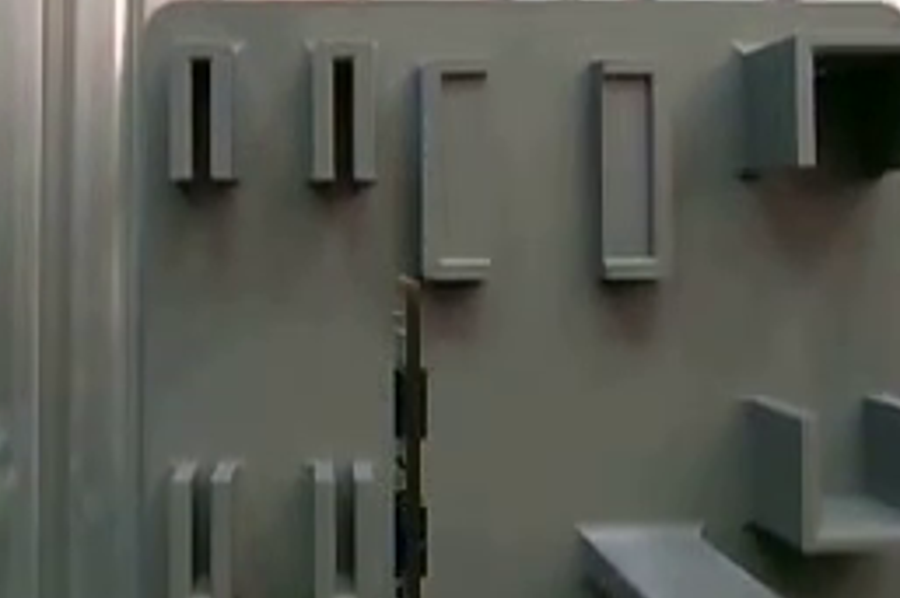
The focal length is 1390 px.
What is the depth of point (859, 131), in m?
0.37
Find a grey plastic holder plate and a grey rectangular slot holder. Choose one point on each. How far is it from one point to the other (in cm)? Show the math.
Grey plastic holder plate: at (544, 155), depth ≈ 37.2 cm
Grey rectangular slot holder: at (628, 110), depth ≈ 36.4 cm
Gap in the image plane ≈ 2.4 cm
Depth gap = 37.2 − 36.4 = 0.8 cm
Total distance = √(gap in the image plane² + depth gap²) = √(2.4² + 0.8²) = 2.5 cm
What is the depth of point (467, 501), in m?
0.37
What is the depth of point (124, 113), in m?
0.38
